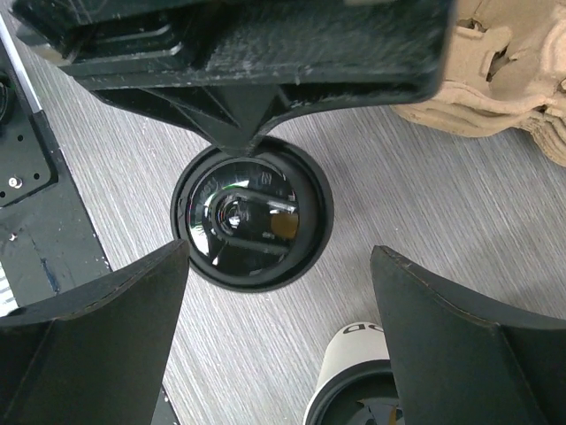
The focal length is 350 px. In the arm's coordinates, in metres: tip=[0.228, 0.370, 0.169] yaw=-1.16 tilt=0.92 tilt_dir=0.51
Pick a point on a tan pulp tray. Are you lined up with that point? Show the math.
Tan pulp tray: at (504, 80)
Where the gripper would land if it went straight down: (285, 249)
Gap right in the picture ≈ 0.141 m
Gap up in the picture ≈ 0.112 m
Picture right, in the arm's axes = (cos(yaw), sin(yaw)) = (cos(-1.16), sin(-1.16)) = (0.399, -0.917)
Picture up, in the arm's axes = (-sin(yaw), cos(yaw)) = (0.917, 0.399)
Move = gap right × picture right + gap up × picture up = 0.141 × (0.399, -0.917) + 0.112 × (0.917, 0.399) = (0.159, -0.085) m
Target = tip + move = (0.228, 0.370) + (0.159, -0.085) = (0.387, 0.285) m
Length of the move = √(0.159² + (-0.085)²) = 0.180 m
Lined up (within 0.02 m)? 0.180 ≥ 0.02, so no
